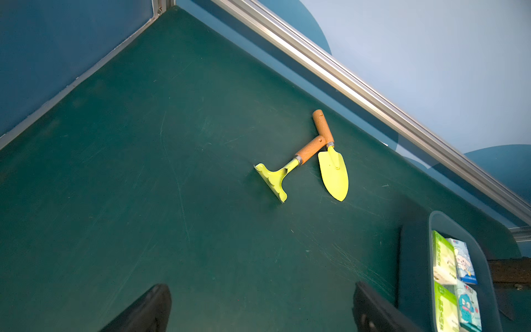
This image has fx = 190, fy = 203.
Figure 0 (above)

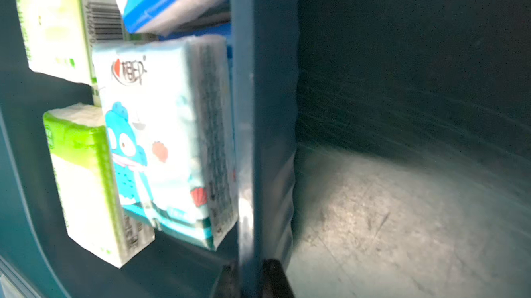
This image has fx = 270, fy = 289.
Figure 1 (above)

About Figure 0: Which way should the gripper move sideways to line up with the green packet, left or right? Right.
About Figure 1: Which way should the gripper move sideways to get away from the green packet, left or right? Right.
